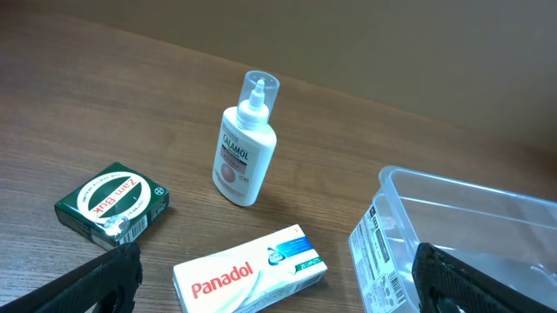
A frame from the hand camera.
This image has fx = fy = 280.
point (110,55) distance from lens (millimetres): 467
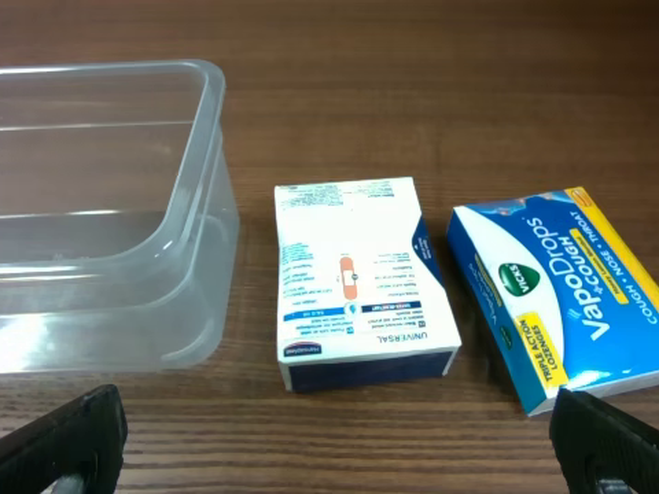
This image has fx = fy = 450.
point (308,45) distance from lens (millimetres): 435
